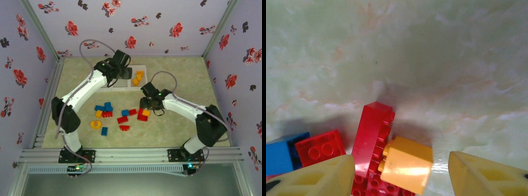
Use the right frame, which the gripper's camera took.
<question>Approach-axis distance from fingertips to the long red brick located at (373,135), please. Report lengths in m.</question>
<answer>About 0.041 metres</answer>
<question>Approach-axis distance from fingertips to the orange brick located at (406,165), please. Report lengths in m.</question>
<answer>About 0.028 metres</answer>
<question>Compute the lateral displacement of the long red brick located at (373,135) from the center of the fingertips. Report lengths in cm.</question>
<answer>2.3 centimetres left</answer>
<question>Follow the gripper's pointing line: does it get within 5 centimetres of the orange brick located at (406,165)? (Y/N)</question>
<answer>Y</answer>
